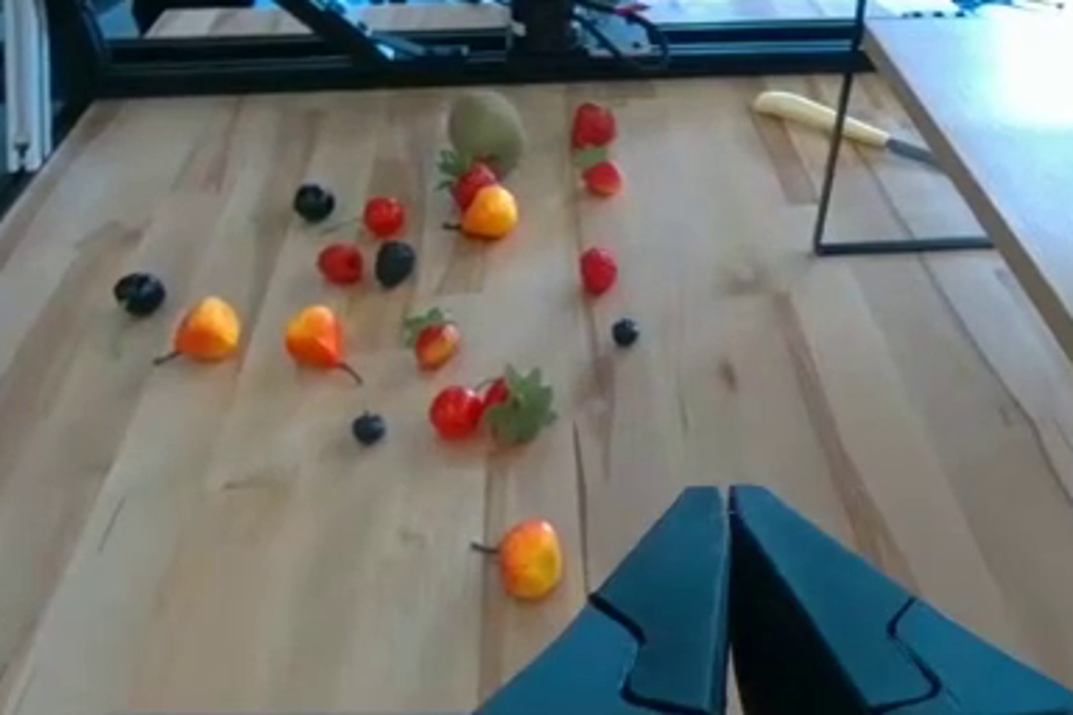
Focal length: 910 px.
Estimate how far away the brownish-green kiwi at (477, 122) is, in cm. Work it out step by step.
Physical size ~ 6.1 cm
Edge pixels: (449, 106), (522, 149)
Apparent size = sqrt((522 - 449)**2 + (149 - 106)**2) = 85 px
Distance from the camera = focal length * physical size / apparent size = 910 * 6.1 / 85 = 65.3 cm
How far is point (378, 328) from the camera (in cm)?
50.5
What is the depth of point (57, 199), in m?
0.60
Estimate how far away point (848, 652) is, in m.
0.07
